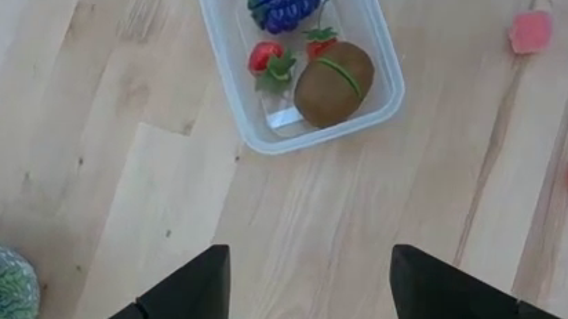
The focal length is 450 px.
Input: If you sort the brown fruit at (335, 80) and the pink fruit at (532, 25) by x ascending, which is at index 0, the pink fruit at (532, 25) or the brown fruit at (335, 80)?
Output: the brown fruit
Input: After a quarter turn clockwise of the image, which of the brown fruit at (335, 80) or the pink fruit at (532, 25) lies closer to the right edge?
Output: the pink fruit
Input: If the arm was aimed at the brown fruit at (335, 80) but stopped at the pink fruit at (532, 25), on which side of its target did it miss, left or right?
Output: right
